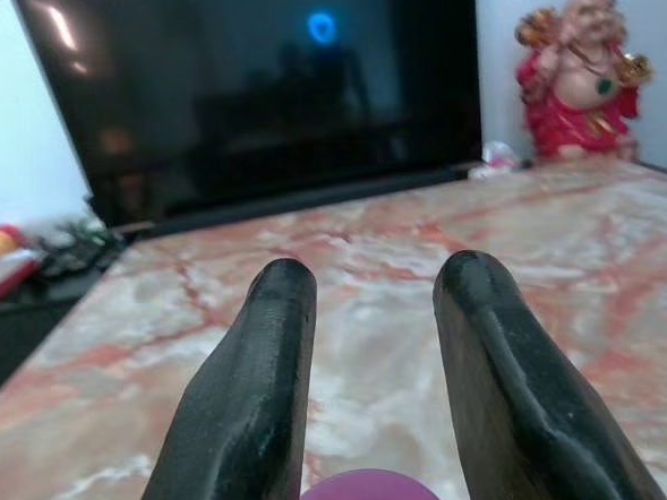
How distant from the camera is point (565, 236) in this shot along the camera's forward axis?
533 millimetres

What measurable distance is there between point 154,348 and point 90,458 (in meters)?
0.140

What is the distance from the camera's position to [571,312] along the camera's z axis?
39.9cm

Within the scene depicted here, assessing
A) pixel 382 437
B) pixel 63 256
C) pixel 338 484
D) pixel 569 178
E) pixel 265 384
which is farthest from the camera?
pixel 63 256

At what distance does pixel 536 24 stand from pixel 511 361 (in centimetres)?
125.3

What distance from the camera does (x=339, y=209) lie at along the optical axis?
2.562 ft

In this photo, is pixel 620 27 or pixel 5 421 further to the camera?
pixel 620 27

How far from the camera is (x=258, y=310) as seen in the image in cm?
7.7

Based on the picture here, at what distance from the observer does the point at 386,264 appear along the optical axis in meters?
0.554

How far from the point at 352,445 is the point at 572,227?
0.406m

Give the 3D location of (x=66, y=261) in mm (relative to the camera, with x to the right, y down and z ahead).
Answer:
(-706, 32, 1210)

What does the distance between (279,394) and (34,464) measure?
0.398m

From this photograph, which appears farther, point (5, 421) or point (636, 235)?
point (636, 235)

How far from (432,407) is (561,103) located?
103.8 cm

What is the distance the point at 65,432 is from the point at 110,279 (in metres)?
0.336

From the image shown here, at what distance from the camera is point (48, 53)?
1045 millimetres

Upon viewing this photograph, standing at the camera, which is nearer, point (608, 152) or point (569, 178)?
point (569, 178)

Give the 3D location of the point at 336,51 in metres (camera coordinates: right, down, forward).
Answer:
(0.009, -0.476, 1.078)

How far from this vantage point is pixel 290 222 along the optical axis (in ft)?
2.531

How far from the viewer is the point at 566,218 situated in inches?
22.80

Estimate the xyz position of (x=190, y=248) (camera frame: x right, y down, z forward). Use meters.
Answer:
(-0.232, -0.003, 0.747)

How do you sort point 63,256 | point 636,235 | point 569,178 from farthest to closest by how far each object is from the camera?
point 63,256 > point 569,178 > point 636,235

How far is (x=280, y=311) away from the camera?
0.076 meters
